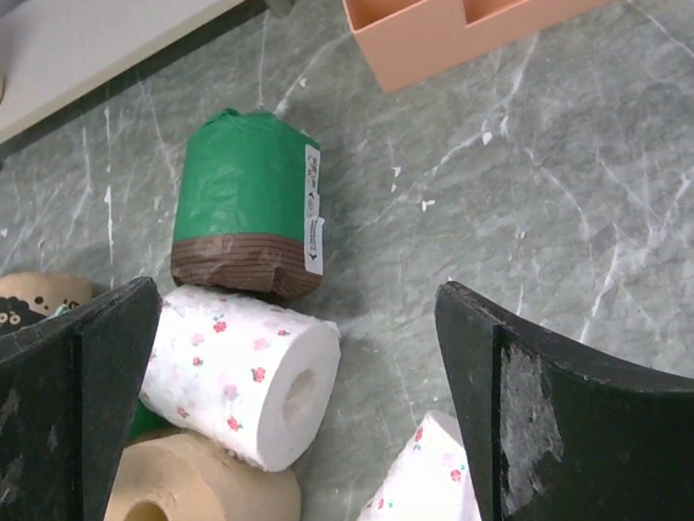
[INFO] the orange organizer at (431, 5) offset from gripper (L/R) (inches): 3.5 to the right
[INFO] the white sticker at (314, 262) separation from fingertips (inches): 8.5
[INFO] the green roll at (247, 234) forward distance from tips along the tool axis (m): 0.134
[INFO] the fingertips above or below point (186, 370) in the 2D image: above
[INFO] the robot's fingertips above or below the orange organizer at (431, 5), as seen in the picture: below
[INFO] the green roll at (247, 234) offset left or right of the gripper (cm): 4.5 to the left
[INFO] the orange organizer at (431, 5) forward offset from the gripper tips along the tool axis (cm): 27.3
